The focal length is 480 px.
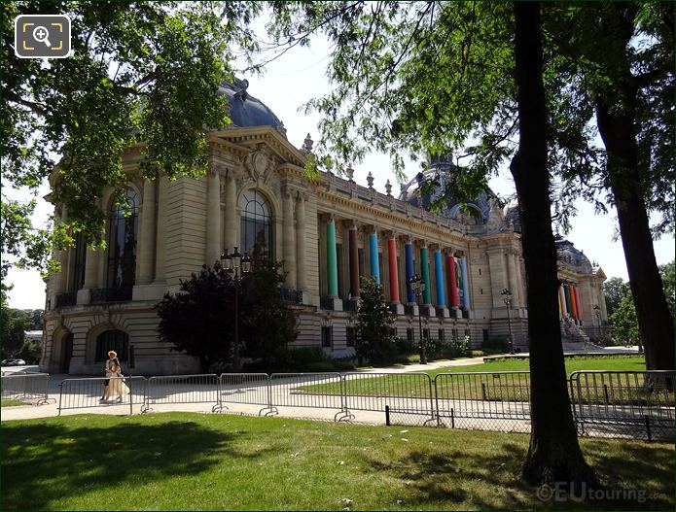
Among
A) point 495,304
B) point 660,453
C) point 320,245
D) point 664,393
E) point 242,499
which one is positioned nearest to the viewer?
point 242,499

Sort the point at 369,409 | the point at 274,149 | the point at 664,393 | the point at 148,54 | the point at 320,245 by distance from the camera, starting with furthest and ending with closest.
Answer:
the point at 320,245 > the point at 274,149 > the point at 148,54 > the point at 369,409 > the point at 664,393

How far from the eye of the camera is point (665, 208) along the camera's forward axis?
1750cm

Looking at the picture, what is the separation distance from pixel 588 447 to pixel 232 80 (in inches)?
654

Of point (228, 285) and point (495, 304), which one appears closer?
point (228, 285)

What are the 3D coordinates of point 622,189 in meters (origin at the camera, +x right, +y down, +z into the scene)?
(6.44, -1.49, 10.83)

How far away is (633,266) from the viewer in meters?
14.5

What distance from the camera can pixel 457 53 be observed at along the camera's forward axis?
1205 cm

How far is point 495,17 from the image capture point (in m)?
10.6

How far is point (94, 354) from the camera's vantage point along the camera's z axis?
1309 inches

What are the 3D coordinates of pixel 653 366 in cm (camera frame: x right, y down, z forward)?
(928, 327, 1411)

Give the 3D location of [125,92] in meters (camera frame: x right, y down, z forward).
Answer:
(-7.15, -5.51, 16.16)

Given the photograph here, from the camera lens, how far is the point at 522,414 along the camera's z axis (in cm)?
1131

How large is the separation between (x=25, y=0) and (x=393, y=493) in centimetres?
1500

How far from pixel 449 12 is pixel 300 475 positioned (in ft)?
32.2

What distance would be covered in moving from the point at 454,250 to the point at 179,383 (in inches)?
1951

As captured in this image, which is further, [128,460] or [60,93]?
[60,93]

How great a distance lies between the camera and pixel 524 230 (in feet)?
24.4

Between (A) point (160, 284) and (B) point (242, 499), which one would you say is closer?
(B) point (242, 499)

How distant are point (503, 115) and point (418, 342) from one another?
3966 centimetres

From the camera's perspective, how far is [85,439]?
33.3 feet

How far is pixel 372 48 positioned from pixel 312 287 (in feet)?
96.0

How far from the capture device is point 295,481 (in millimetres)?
6621
